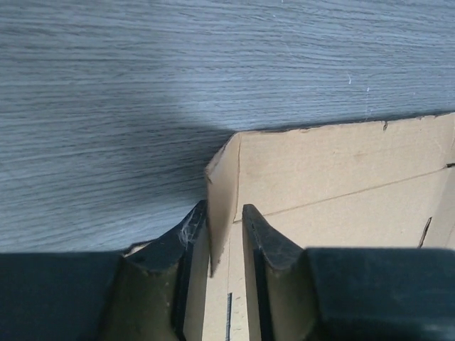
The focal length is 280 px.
How deep is the cardboard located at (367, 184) relative to the fingertips, in the gripper's pointing direction, in inches?
2.4 in

Compared with the jaws, is the cardboard on the left or the right?
Right

